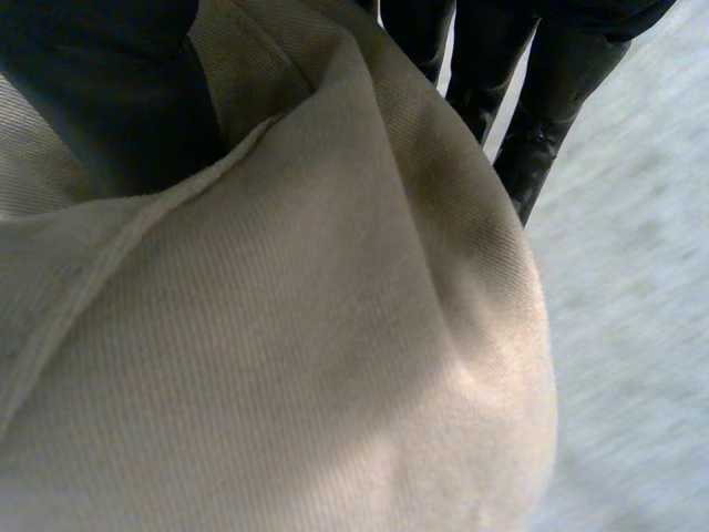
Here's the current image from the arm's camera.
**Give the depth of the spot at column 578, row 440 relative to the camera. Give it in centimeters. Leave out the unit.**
45.9

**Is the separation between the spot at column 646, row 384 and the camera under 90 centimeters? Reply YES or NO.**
YES

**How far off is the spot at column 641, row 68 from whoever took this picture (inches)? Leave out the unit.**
20.9

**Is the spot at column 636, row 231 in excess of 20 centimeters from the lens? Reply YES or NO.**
YES

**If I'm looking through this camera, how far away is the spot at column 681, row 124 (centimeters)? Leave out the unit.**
49.8

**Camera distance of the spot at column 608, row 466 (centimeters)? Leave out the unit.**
44.4

